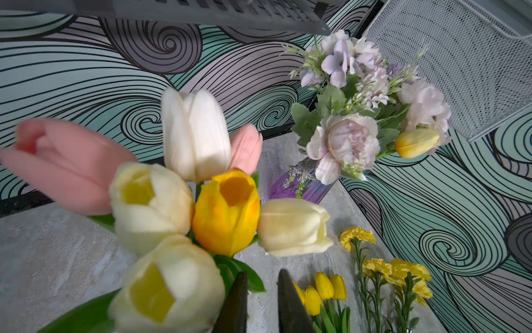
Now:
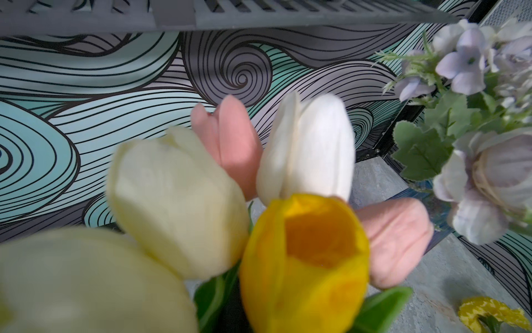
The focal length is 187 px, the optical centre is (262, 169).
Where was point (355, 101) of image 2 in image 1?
[281, 78]
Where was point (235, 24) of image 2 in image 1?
[152, 13]
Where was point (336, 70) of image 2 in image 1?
[264, 48]
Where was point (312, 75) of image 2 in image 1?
[242, 49]
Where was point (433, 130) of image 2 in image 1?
[315, 111]
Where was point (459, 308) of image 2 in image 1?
[340, 236]
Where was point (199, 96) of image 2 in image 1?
[119, 56]
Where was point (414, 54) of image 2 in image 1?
[310, 50]
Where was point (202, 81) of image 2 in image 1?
[123, 40]
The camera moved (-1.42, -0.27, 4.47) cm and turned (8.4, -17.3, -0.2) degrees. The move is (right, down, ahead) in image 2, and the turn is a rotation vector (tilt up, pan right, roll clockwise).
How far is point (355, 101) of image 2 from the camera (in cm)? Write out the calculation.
In image 1: (281, 78)
Lens distortion: small, but non-square pixels can throw off triangulation
Estimated depth ≈ 39.8 cm
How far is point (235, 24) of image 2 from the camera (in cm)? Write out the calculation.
In image 1: (152, 13)
Lens distortion: small, but non-square pixels can throw off triangulation
Estimated depth ≈ 8.7 cm
